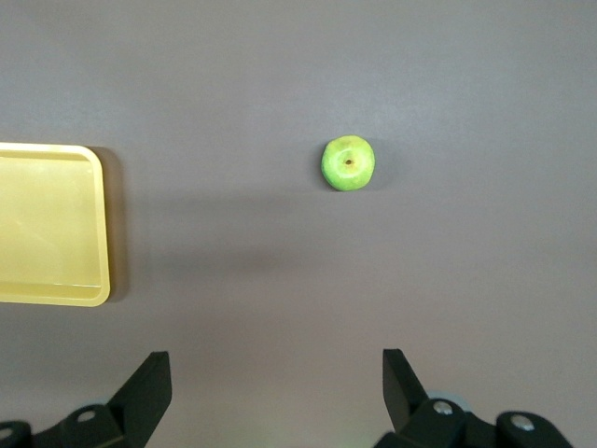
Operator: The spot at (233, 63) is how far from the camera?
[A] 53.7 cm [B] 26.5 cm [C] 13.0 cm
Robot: A
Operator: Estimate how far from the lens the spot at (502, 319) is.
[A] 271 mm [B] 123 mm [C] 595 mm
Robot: C
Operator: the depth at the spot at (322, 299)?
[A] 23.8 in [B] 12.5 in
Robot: A
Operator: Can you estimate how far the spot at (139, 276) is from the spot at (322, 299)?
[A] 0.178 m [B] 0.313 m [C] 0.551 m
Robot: B
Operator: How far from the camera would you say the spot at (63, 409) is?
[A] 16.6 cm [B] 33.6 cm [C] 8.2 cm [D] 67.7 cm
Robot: D
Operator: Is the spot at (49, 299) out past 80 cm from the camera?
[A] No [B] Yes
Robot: A
